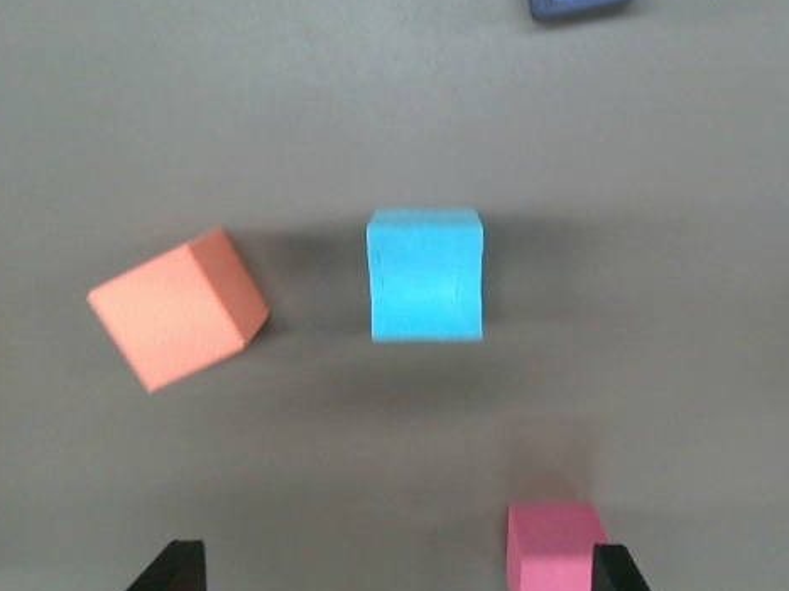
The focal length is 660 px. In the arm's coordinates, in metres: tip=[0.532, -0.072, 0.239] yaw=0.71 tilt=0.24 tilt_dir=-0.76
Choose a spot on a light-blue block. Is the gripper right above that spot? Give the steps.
Light-blue block: pixel (424, 252)
Going straight down, the gripper lands at: (412, 315)
Offset right in the picture ≈ 0.007 m
Offset up in the picture ≈ 0.032 m
Picture right, in the arm's axes = (cos(yaw), sin(yaw)) = (cos(0.71), sin(0.71)) = (0.758, 0.652)
Picture up, in the arm's axes = (-sin(yaw), cos(yaw)) = (-0.652, 0.758)
Move = offset right * picture right + offset up * picture up = 0.007 * (0.758, 0.652) + 0.032 * (-0.652, 0.758) = (-0.016, 0.029) m
New position = tip + move = (0.532, -0.072) + (-0.016, 0.029) = (0.516, -0.043) m
Distance to move = sqrt((-0.016)^2 + 0.029^2) = 0.033 m
Lined up (within 0.02 m)? 0.033 >= 0.02, so no
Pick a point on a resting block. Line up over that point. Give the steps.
Resting block: pixel (188, 308)
Going straight down, the gripper lands at: (412, 315)
Offset right in the picture ≈ -0.115 m
Offset up in the picture ≈ 0.009 m
Picture right, in the arm's axes = (cos(yaw), sin(yaw)) = (cos(0.71), sin(0.71)) = (0.758, 0.652)
Picture up, in the arm's axes = (-sin(yaw), cos(yaw)) = (-0.652, 0.758)
Move = offset right * picture right + offset up * picture up = -0.115 * (0.758, 0.652) + 0.009 * (-0.652, 0.758) = (-0.093, -0.068) m
New position = tip + move = (0.532, -0.072) + (-0.093, -0.068) = (0.439, -0.140) m
Distance to move = sqrt((-0.093)^2 + (-0.068)^2) = 0.115 m
Lined up already (within 0.02 m)? 0.115 >= 0.02, so no
